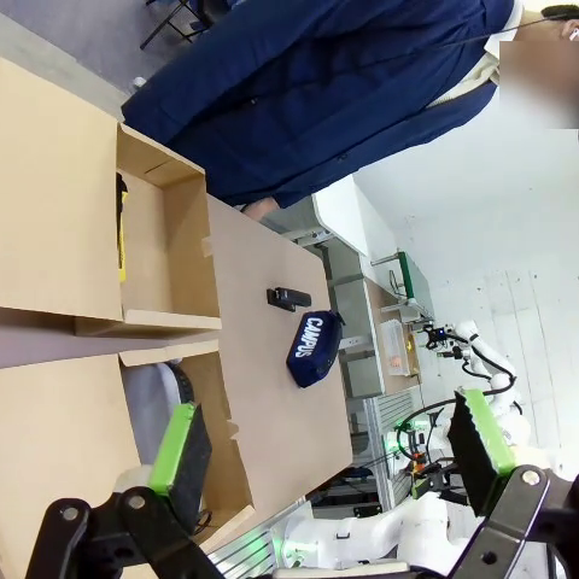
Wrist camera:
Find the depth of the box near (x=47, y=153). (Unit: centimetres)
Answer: 35.5 cm
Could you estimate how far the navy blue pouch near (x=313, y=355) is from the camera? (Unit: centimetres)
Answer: 96.1 cm
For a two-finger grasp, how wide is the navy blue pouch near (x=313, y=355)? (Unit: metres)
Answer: 0.105 m
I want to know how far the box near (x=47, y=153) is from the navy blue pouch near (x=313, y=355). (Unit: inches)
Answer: 28.0 in
